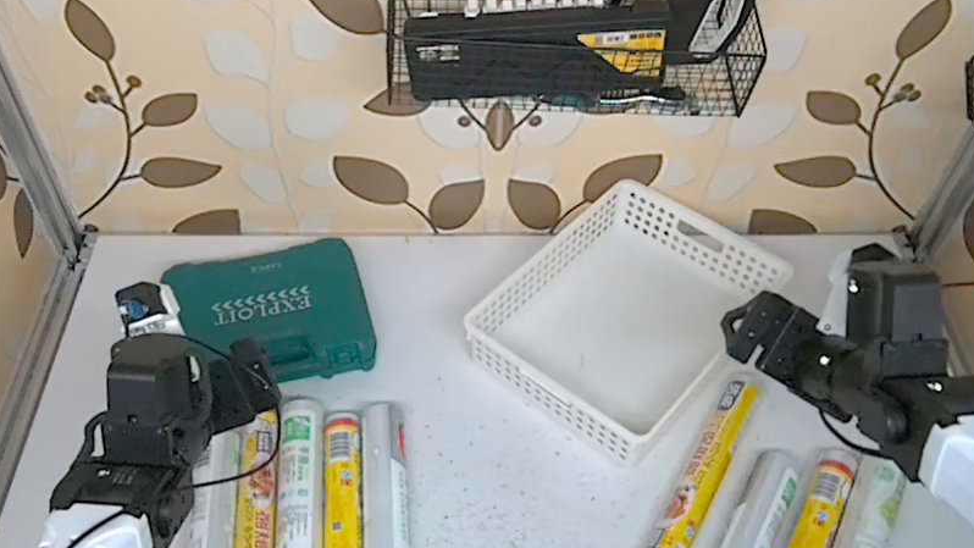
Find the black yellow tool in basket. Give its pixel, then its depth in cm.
(631, 38), 82.3 cm
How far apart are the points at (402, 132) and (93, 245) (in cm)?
46.1
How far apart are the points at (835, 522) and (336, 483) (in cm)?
52.1
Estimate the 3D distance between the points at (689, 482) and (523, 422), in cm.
19.9
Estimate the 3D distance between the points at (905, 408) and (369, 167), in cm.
74.6
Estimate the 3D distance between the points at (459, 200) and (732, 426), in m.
0.46
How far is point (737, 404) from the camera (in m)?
1.02
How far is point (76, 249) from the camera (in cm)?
125.2
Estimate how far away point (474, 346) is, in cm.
106.4
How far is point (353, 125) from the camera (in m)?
1.12
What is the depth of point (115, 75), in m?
1.07
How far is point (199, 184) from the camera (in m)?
1.20
